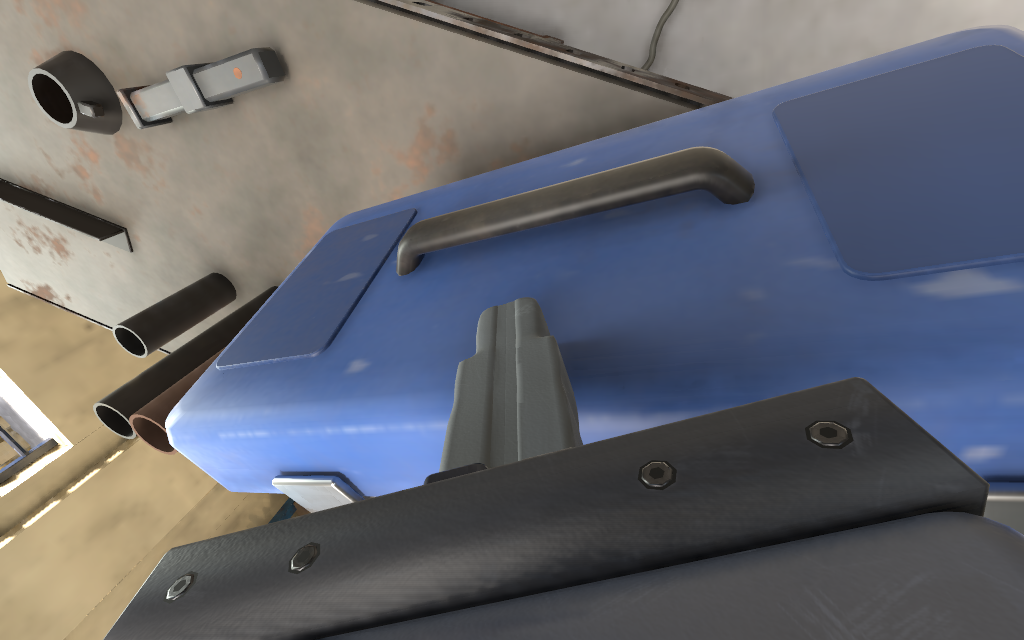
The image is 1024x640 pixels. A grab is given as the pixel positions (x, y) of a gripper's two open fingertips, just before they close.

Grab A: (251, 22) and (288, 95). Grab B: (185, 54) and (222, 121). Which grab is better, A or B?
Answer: B

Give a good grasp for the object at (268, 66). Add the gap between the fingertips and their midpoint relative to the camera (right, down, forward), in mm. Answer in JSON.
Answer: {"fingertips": [[195, 53], [227, 117]], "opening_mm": 62, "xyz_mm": [-317, -247, 487]}

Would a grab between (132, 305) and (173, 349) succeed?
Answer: Yes

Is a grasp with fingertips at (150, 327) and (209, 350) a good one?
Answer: No

